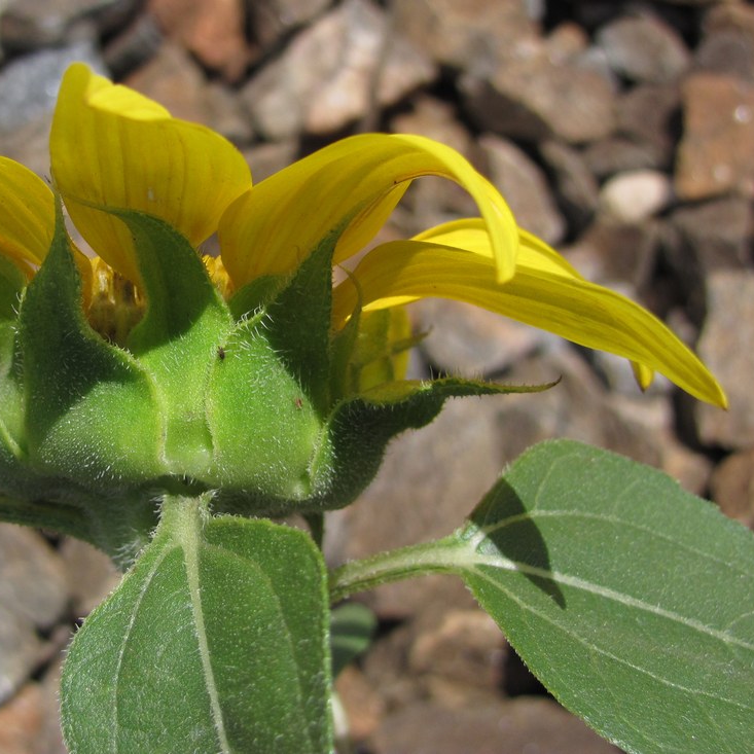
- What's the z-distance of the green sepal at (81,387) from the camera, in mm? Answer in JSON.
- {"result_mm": 142}
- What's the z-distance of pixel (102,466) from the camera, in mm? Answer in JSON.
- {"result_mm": 143}
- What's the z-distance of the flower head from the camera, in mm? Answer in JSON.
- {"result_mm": 143}
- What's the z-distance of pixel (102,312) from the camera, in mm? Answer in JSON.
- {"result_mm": 152}
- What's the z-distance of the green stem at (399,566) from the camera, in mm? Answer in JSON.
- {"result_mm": 166}
